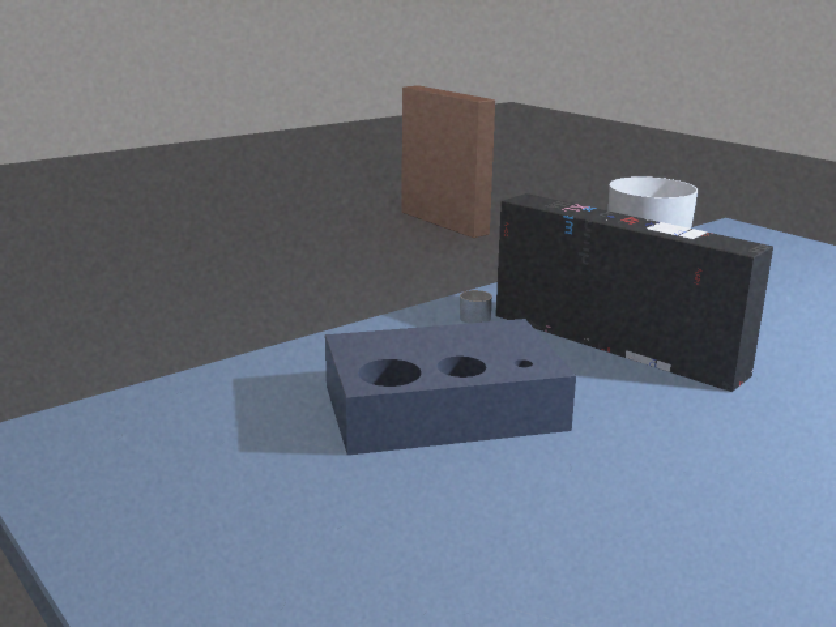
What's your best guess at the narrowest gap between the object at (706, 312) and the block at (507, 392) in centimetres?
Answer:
approx. 8cm
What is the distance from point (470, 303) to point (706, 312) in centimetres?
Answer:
approx. 22cm
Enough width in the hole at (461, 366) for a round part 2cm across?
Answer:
yes
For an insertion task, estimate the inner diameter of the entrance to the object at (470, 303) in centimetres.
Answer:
approx. 3cm
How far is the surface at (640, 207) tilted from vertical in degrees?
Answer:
approx. 2 deg
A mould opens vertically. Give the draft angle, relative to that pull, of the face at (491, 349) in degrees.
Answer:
approx. 90 deg
